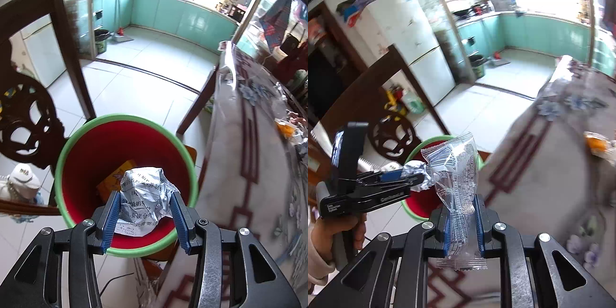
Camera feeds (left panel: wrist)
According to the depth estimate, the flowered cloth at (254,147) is 20.2 cm from the camera.
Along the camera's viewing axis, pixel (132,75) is 123.8 cm out.
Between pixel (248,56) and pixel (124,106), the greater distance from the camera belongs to pixel (124,106).
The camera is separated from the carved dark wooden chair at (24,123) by 19.3 cm.
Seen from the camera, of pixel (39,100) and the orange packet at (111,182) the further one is the orange packet at (111,182).
